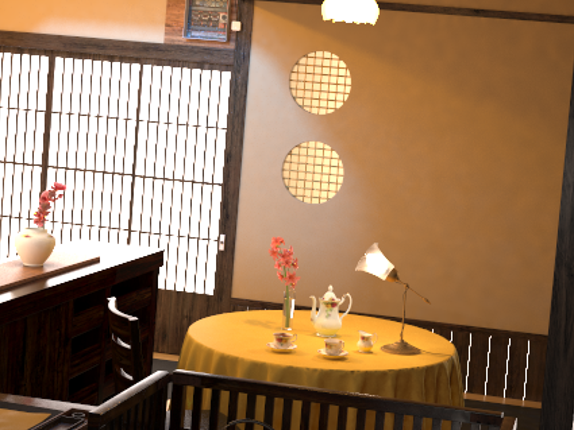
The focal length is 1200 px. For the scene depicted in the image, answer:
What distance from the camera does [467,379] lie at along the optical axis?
778 centimetres

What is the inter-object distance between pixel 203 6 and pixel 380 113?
4.59ft

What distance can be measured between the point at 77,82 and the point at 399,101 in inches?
149

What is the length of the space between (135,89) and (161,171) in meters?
0.76

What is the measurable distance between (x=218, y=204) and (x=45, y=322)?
4731 millimetres

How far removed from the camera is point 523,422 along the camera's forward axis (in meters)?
7.16

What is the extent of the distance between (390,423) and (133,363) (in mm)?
1230

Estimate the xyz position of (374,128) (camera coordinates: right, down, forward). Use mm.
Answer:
(576, -566, 7802)

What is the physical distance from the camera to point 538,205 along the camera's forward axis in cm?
757

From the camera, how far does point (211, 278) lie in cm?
1002

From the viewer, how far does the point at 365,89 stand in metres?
7.79

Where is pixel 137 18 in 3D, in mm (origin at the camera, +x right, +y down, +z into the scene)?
(-1009, -1337, 8166)

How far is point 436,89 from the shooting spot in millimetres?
7673

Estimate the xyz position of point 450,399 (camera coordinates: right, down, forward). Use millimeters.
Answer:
(763, 861, 5582)

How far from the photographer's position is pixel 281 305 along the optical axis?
8072mm

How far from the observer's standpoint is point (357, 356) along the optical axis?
5.55m

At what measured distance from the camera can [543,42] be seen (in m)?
7.46

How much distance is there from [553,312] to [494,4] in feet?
13.6
